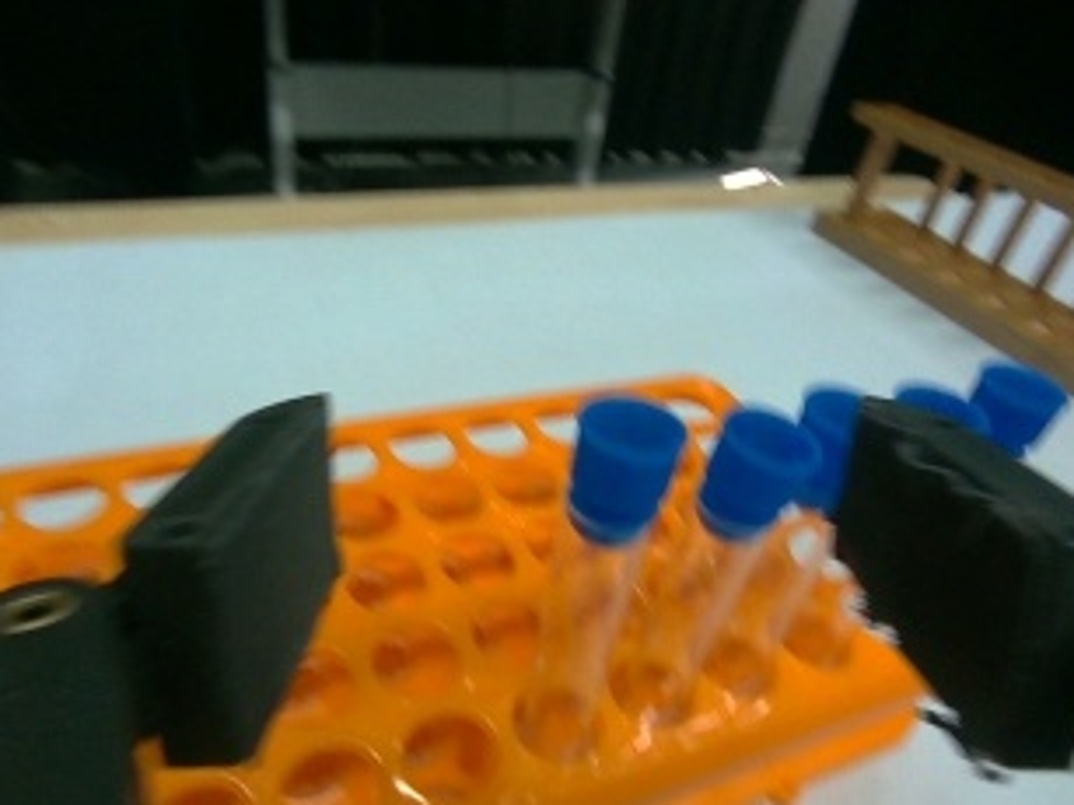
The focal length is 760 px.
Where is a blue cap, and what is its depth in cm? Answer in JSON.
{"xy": [767, 456], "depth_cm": 10.1}
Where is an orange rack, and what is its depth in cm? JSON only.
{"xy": [397, 761], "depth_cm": 14.1}
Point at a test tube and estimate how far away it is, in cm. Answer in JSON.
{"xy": [638, 421], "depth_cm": 11.4}
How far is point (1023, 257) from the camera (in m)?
0.539
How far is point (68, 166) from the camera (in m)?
1.718
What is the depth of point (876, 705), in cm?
16.9
